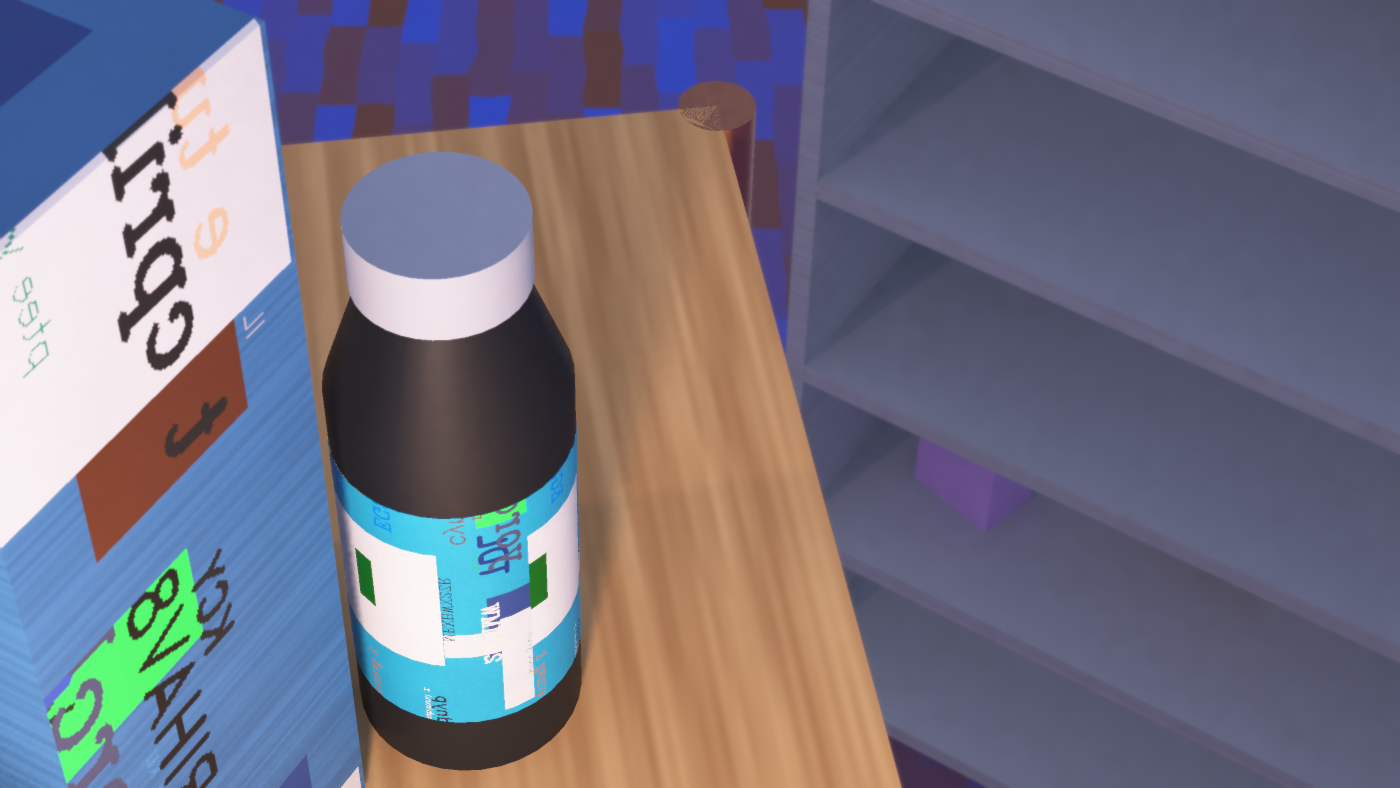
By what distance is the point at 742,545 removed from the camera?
1.631 ft

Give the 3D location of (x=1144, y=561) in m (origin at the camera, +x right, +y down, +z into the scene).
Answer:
(0.331, 0.125, 1.836)

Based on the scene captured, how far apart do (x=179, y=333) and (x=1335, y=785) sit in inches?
58.27

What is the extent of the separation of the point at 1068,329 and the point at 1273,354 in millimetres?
273

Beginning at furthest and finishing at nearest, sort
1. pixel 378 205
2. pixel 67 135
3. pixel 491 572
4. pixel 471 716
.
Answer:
pixel 471 716
pixel 491 572
pixel 378 205
pixel 67 135

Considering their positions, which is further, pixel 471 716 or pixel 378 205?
pixel 471 716

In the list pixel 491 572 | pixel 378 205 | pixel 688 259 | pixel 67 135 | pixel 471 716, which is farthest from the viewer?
pixel 688 259

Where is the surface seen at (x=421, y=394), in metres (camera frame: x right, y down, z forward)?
(-0.044, 0.000, 0.392)

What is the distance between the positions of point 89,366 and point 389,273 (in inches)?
2.62

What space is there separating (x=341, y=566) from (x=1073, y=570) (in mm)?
1385

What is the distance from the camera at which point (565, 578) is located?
1.432ft

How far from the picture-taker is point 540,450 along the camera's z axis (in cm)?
40.5

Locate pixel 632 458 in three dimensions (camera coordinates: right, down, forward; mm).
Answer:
(-14, 13, 513)

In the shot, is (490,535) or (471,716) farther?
(471,716)

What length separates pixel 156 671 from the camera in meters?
0.367

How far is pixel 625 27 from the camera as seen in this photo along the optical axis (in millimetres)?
2575

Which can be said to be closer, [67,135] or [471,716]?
[67,135]

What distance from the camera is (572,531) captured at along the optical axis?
0.432m

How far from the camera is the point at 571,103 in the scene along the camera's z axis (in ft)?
8.158

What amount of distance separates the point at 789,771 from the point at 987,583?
4.510 feet

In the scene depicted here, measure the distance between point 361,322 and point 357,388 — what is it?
11 mm

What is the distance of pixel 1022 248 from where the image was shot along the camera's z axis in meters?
1.564

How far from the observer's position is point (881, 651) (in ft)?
6.527
